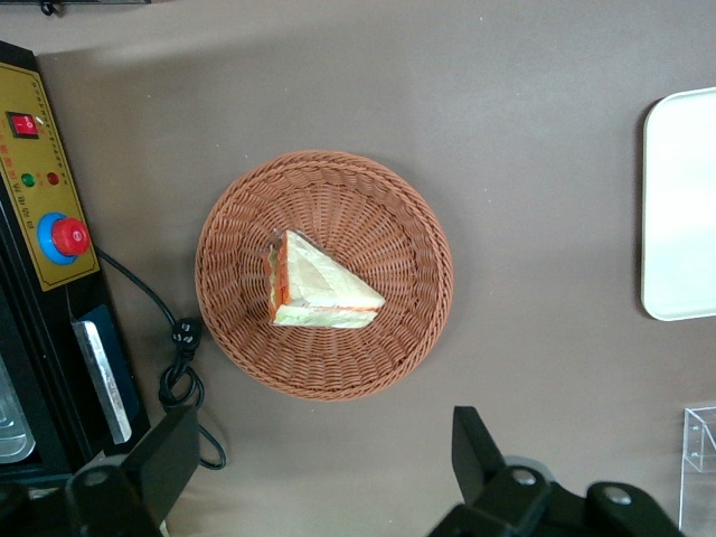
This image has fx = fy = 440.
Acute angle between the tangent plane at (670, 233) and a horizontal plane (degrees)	1°
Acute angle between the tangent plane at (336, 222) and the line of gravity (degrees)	84°
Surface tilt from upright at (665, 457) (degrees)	90°
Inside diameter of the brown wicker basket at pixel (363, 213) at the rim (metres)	0.27 m
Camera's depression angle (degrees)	76°
